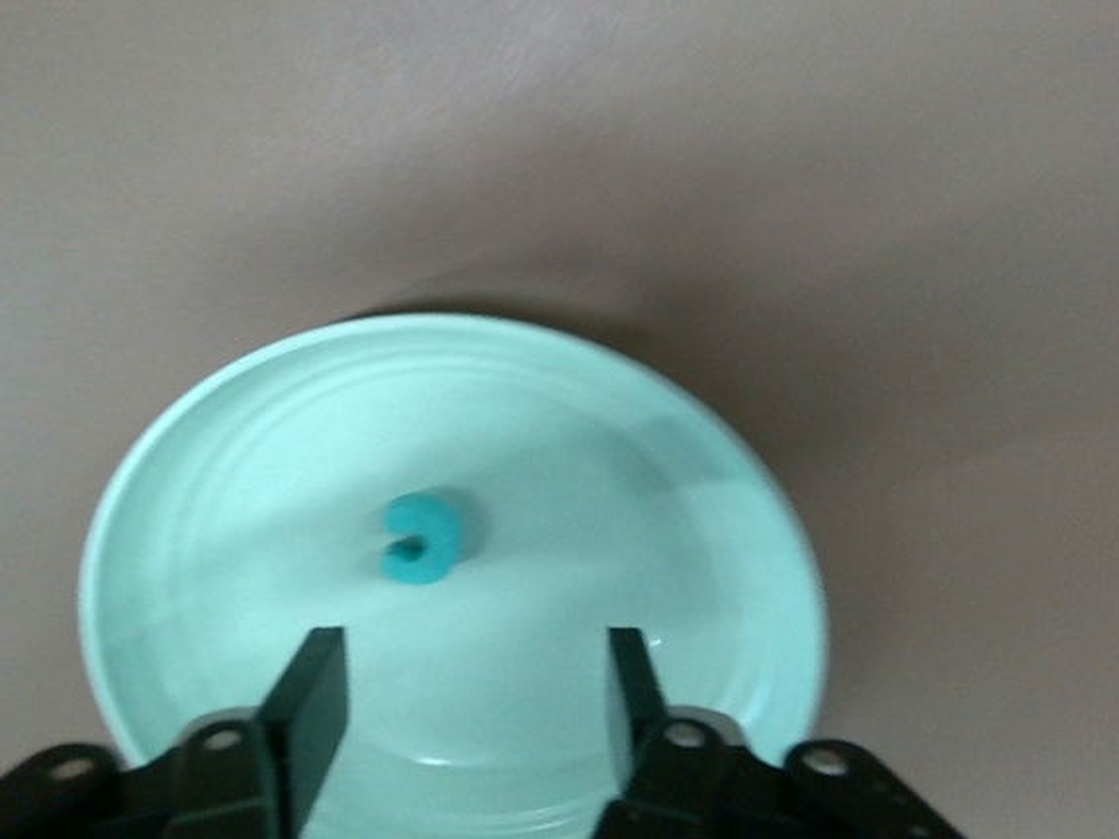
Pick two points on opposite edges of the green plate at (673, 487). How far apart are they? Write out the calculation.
Actual span ≈ 18.7 cm
Opposite edges: (81, 576), (818, 576)
Apparent span = 818 - 81 = 737 px
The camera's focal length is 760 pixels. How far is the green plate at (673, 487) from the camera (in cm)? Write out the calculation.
Distance = focal length · actual span / apparent span = 760 · 18.7 / 737 = 19.3 cm
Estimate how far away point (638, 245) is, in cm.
18.8
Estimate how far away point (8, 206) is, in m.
0.19
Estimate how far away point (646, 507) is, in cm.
20.2
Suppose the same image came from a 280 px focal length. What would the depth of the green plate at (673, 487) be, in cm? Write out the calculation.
Distance = focal length · actual span / apparent span = 280 · 18.7 / 737 = 7.1 cm
